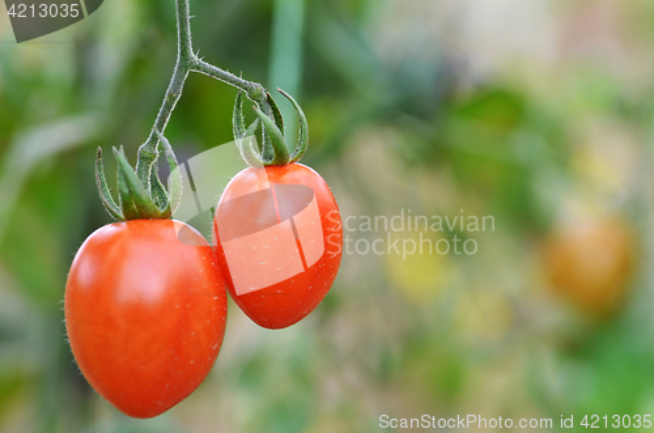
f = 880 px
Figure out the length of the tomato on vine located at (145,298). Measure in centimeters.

4.9

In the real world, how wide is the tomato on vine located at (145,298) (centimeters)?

2.8

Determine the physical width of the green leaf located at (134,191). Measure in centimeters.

0.5

